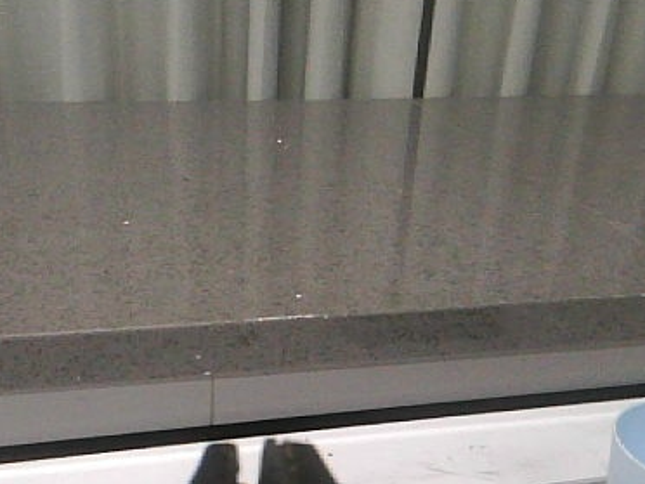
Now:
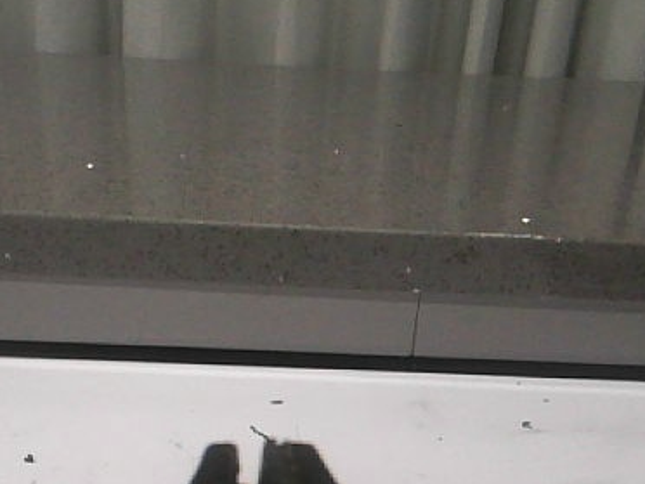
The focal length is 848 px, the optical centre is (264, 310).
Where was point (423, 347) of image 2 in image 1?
[221, 419]
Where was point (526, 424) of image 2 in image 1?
hidden
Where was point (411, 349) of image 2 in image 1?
[210, 419]
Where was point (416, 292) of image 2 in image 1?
[208, 374]
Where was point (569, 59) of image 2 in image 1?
[344, 80]
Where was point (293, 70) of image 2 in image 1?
[83, 108]
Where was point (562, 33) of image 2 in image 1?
[335, 58]
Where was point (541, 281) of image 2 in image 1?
[316, 352]
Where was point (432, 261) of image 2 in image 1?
[218, 346]
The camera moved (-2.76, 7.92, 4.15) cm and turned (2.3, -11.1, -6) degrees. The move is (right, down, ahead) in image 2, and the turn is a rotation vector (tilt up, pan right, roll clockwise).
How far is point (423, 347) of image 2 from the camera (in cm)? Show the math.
In image 1: (221, 419)
Lens distortion: small
Without the rotation = (221, 419) rotated by (-2.3, 11.1, 6) degrees = (373, 458)
Shift in y = 458 - 347 = 111 px
Pixels from centre = 458 - 310 = 148 px
Depth = (focal length * move down - pixels from centre * move ahead) / shift = (848 * 7.92 - 148 * 4.15) / 111 = (6716.16 - 614.2) / 111 = 6101.96 / 111 = 55.0 cm
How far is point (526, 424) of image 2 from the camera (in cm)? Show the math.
In image 1: hidden, so can't triangulate
Depth ~ 49.9 cm
